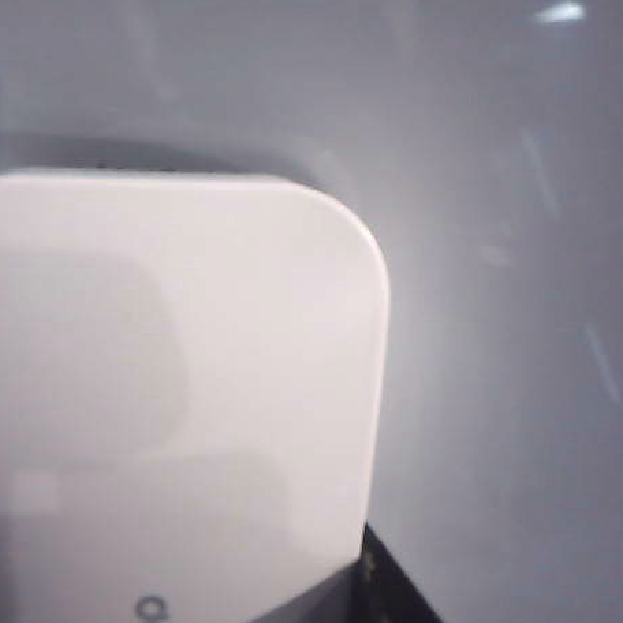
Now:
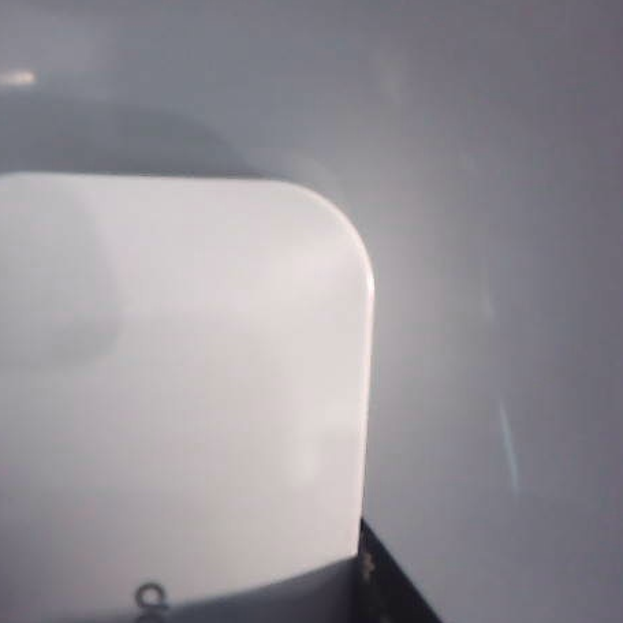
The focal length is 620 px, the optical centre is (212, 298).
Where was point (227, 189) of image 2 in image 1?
moved
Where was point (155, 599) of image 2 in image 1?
moved
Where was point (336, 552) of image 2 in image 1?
moved
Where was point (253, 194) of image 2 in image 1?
moved
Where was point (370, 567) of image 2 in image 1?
on the gripper
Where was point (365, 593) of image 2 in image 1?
on the gripper
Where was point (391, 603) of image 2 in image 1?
on the gripper
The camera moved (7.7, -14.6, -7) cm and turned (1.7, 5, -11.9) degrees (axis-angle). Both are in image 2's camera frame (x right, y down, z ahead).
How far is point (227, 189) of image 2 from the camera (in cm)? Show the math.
In image 1: it moved, so can't triangulate
Depth: about 8.4 cm
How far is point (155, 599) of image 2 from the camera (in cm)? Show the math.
In image 1: it moved, so can't triangulate
Depth: about 8.6 cm
